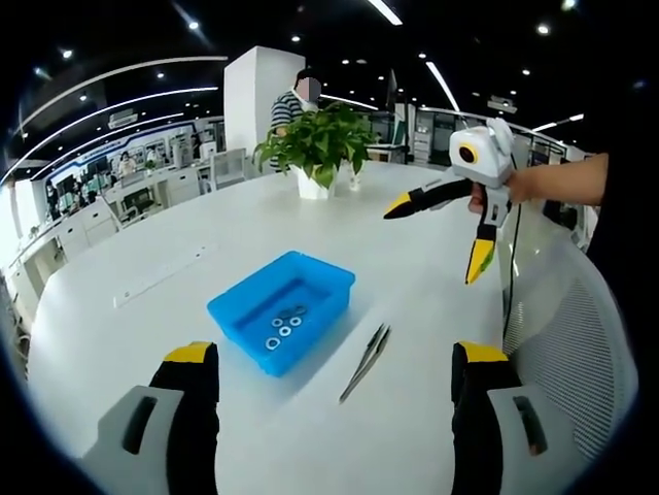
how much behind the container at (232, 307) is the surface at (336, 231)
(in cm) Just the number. 26.8
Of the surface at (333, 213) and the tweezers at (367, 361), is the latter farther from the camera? nope
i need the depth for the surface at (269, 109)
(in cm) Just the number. 268.3
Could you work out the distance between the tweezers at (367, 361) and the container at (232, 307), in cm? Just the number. 18.7
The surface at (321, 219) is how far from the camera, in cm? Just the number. 60.0
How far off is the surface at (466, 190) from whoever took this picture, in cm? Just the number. 24.4
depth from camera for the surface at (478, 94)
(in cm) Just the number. 337.2
